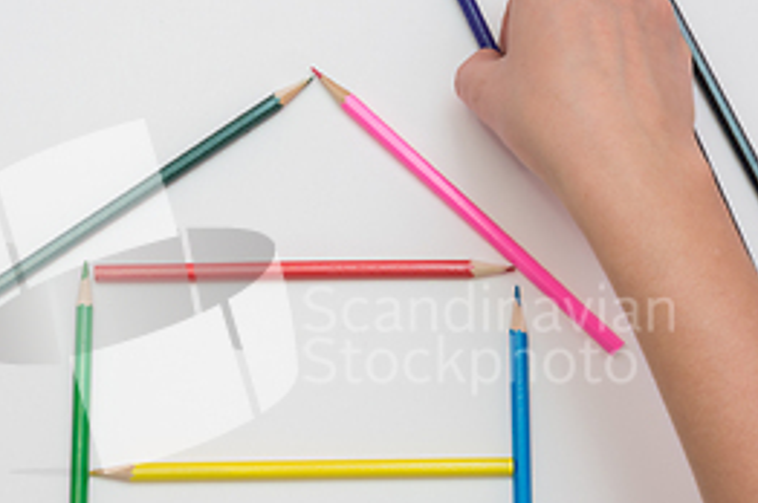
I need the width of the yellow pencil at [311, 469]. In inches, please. About 0.3 inches.
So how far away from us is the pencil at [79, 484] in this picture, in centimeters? About 49.9 centimeters.
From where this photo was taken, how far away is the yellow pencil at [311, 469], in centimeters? About 50.6 centimeters.
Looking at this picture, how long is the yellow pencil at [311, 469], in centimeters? About 17.4 centimeters.
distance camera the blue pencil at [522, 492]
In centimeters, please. About 50.4 centimeters.
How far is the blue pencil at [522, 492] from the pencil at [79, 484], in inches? About 7.2 inches.
